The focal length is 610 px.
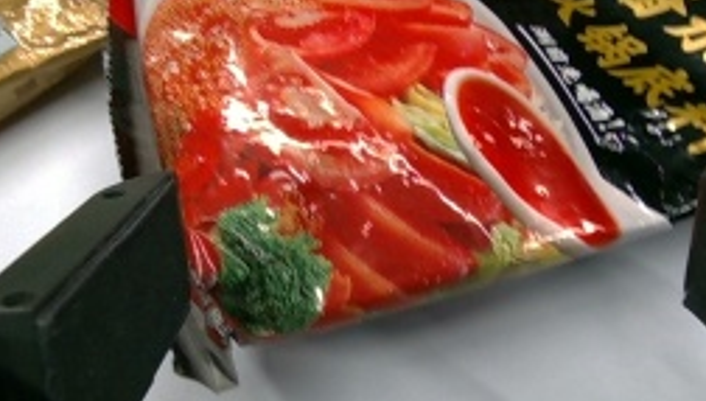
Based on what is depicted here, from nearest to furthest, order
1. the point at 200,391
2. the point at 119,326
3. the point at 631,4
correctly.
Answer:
the point at 119,326 < the point at 200,391 < the point at 631,4

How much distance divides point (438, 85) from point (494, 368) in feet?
0.214

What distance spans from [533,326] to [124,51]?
12.5 centimetres

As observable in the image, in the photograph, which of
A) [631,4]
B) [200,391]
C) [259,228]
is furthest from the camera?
[631,4]

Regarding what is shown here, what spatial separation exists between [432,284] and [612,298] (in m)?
0.056

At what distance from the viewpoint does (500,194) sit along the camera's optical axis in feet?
0.412

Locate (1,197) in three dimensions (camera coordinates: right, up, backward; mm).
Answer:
(-95, 1, -171)

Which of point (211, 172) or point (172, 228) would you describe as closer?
point (172, 228)

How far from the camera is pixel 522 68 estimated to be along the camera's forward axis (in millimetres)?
148

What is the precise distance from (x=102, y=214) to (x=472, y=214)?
7.0 centimetres

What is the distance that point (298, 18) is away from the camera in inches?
5.73

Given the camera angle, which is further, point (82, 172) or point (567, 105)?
point (82, 172)

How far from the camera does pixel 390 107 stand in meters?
0.131

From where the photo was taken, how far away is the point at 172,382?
5.49 inches

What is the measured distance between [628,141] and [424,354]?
0.069m

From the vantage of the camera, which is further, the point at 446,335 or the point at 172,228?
the point at 446,335

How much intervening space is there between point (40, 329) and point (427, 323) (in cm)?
9.8

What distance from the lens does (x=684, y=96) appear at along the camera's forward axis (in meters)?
0.146

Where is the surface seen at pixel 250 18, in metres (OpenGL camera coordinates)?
(-0.024, 0.044, -0.145)

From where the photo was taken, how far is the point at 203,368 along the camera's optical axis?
11.4 cm

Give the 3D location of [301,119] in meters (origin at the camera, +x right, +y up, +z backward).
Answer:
(-0.011, 0.017, -0.127)

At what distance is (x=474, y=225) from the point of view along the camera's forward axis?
12.2 centimetres

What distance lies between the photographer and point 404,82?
13.6 cm
